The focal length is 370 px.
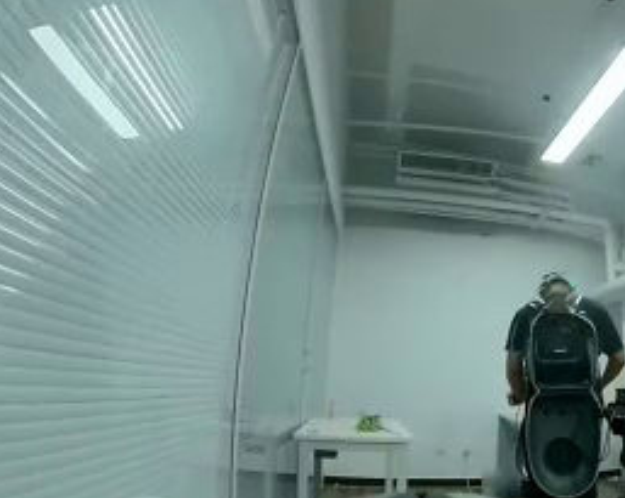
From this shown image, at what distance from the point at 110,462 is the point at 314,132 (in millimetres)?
1936

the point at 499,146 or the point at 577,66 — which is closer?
the point at 577,66

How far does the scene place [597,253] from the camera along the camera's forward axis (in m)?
3.199

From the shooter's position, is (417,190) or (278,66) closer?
(278,66)

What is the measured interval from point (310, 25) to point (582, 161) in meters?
2.842

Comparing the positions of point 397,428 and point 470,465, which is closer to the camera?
point 397,428

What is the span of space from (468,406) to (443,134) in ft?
8.035

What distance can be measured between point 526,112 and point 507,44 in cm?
69.5

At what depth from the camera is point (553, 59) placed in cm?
221.5

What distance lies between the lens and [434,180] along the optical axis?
3.362m

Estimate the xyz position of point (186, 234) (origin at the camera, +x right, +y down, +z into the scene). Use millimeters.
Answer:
(-272, -35, 816)

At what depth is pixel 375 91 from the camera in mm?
2952

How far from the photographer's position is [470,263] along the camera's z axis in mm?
3233

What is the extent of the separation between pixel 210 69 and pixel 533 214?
3321mm

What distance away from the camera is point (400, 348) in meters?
2.937

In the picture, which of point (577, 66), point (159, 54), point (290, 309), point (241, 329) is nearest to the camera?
point (159, 54)

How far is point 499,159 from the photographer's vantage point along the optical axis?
3253mm

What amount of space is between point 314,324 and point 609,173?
3.209 m

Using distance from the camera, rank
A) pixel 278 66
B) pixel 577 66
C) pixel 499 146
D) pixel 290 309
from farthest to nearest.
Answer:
pixel 499 146 → pixel 577 66 → pixel 290 309 → pixel 278 66

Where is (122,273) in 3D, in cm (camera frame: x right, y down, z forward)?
(-31.2, 3.2, 60.4)

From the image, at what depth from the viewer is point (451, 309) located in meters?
3.057

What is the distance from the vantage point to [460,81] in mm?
2666

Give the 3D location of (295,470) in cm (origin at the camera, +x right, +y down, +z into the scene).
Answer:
(-13.0, 108.0, 163.9)
